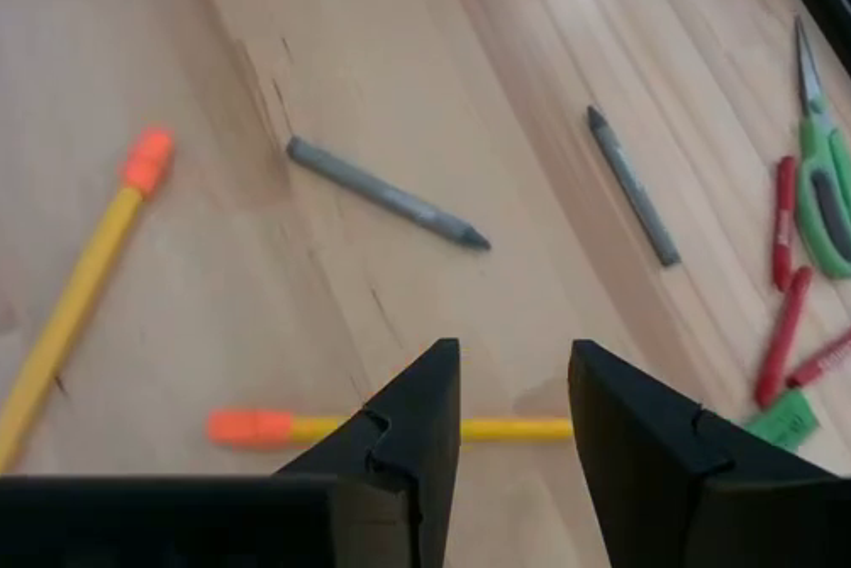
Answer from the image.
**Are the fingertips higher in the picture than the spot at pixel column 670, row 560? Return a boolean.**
True

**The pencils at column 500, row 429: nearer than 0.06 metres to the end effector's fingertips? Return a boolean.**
False

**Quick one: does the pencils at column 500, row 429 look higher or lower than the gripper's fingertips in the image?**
Lower

